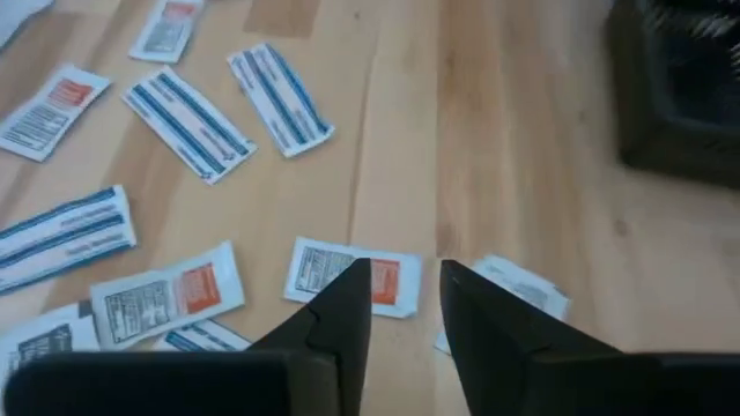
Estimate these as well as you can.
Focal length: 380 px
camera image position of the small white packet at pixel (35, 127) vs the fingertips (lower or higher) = Higher
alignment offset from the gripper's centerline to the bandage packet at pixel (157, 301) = Left 10.7 centimetres; down 4.2 centimetres
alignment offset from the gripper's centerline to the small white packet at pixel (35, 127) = Left 19.6 centimetres; up 2.6 centimetres
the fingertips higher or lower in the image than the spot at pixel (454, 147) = Lower
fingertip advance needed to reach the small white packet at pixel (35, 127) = 11.3 centimetres
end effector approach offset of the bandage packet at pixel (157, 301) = 4.7 centimetres
